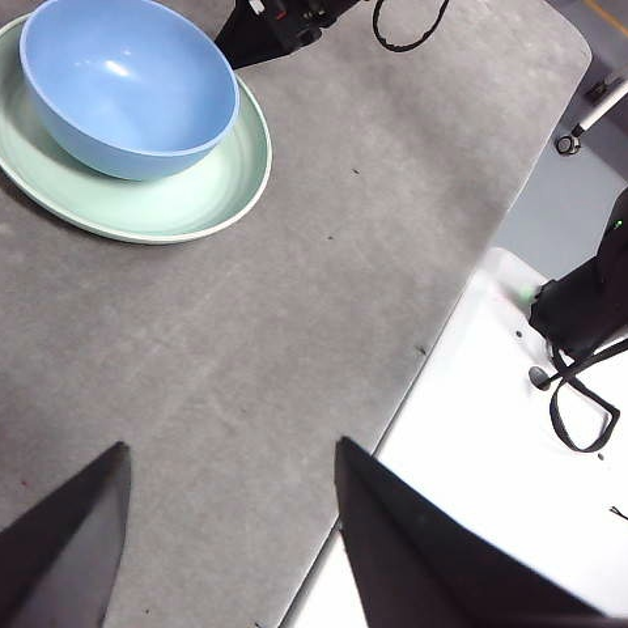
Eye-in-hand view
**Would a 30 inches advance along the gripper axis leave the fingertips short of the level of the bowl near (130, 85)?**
No.

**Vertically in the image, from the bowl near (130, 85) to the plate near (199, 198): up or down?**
Down.

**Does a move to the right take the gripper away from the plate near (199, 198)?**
Yes.

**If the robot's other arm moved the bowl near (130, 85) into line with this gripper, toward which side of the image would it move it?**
Right.

